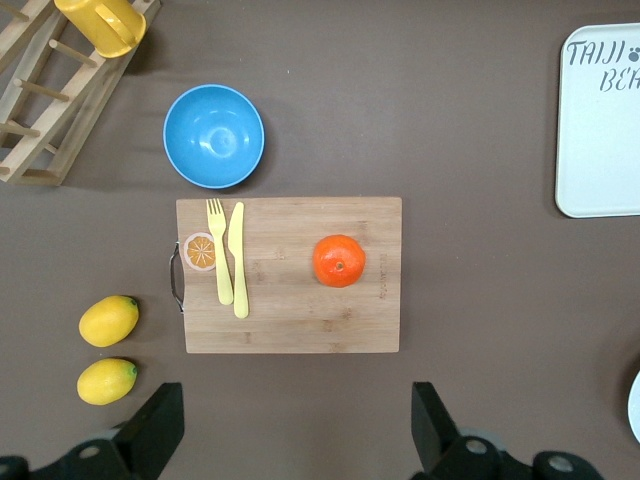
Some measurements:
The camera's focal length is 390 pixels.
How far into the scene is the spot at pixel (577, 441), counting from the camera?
62.5 centimeters, roughly.
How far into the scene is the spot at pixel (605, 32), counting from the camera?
53.4 centimeters, roughly.
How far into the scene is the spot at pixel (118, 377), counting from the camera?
56.8 centimeters, roughly.
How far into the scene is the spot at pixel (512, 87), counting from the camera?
54.8 centimeters, roughly.
